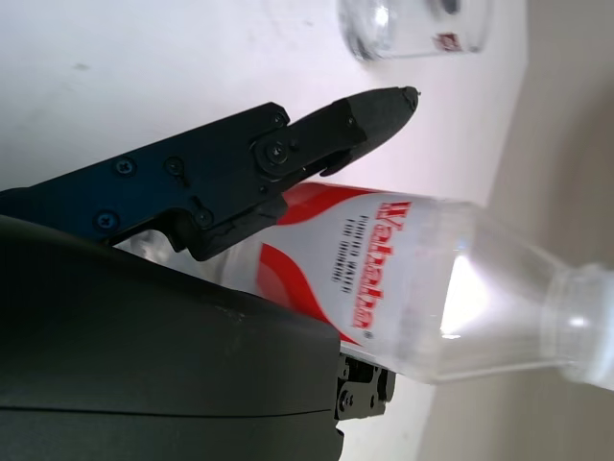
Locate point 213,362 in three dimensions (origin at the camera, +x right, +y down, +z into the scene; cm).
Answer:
(-1.7, 2.2, 6.4)

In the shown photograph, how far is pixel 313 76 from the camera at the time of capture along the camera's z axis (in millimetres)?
228

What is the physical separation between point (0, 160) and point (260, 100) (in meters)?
0.12

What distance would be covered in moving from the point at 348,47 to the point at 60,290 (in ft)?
0.82

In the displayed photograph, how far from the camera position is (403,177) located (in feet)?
1.18

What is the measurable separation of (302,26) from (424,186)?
0.24 m

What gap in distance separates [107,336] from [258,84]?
0.17 meters

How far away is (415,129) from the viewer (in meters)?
0.36

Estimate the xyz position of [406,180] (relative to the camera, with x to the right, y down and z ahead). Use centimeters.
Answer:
(8.8, -5.0, 36.6)

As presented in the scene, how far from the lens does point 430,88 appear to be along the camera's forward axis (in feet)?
1.25

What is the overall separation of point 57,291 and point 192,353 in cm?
2.2

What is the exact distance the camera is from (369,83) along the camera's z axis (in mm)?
281

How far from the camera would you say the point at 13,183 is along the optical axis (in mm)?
116

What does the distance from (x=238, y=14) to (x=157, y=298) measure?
0.540 feet

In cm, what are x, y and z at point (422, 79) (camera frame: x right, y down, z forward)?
(10.3, -14.6, 36.0)

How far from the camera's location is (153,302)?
0.06 metres

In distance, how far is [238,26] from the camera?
0.586ft

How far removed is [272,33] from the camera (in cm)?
19.7
